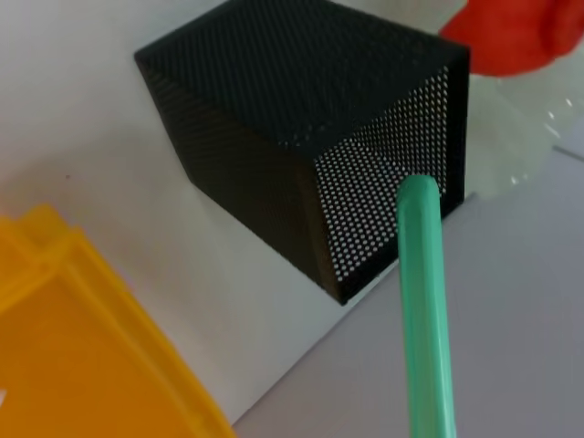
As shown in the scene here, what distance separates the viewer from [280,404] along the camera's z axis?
403 millimetres

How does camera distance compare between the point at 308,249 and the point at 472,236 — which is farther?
the point at 472,236

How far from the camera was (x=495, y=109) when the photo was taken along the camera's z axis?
1.276ft

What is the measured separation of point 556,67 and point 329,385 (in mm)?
276

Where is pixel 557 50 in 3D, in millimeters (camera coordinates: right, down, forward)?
(144, -95, 311)

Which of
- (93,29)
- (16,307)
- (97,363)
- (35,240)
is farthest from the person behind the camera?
(97,363)

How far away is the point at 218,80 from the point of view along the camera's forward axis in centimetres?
19.6

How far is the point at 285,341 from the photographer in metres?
0.39

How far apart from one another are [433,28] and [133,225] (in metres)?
0.17

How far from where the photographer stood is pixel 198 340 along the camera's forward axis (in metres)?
0.33

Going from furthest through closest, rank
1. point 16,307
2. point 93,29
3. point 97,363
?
point 97,363, point 16,307, point 93,29

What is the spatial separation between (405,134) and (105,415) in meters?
0.22

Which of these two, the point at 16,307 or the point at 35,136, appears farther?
the point at 16,307

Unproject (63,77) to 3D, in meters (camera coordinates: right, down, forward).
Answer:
(-0.088, -0.053, 0.208)

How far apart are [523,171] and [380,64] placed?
0.24m

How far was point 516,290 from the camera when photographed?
0.41 metres

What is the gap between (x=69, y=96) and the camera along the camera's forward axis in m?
0.21

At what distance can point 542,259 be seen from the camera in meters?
0.41

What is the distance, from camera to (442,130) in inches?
8.13

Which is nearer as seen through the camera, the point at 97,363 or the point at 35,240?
the point at 35,240

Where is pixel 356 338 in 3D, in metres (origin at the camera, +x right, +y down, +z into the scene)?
(0.044, 0.089, 0.417)

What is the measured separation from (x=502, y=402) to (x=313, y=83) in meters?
0.27

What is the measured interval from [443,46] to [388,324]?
272 millimetres
